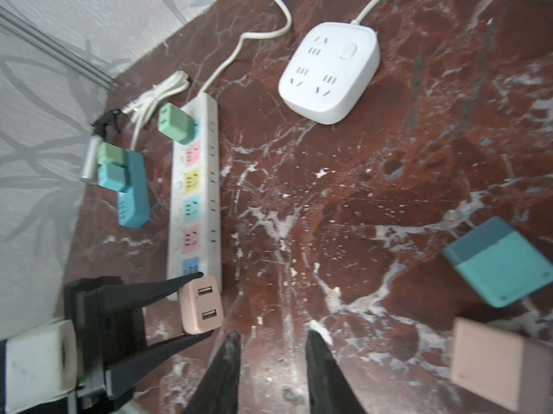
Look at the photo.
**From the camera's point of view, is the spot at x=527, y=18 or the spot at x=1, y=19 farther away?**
spot at x=1, y=19

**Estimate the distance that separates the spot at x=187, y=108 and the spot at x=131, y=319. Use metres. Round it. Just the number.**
0.32

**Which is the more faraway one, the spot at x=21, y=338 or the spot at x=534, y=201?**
spot at x=534, y=201

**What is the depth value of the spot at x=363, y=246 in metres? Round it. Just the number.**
0.23

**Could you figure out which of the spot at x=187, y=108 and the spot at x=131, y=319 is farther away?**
spot at x=187, y=108

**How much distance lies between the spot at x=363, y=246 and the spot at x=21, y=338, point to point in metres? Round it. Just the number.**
0.25

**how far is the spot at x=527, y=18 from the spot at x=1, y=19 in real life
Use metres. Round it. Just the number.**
1.02

